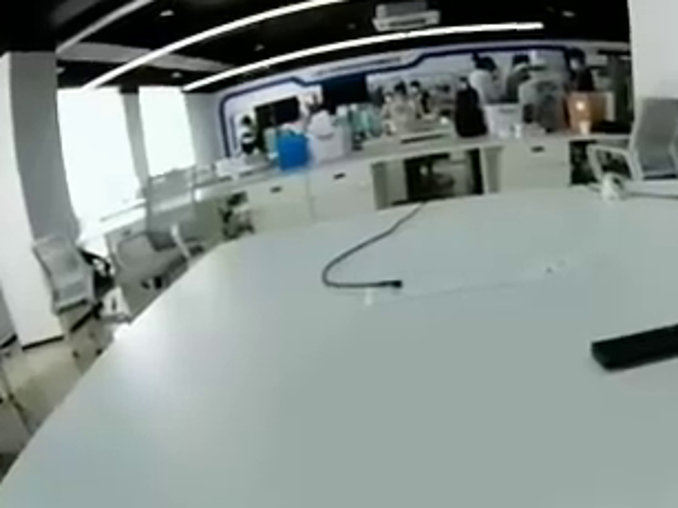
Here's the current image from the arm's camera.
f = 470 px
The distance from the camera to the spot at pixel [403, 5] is 221.8 inches.
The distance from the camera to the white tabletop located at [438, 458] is 11.8 inches.
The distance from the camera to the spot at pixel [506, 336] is 17.2 inches.
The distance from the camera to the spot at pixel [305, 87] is 254.7 inches.
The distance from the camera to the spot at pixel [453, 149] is 118.2 inches.
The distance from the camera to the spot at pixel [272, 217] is 115.7 inches.
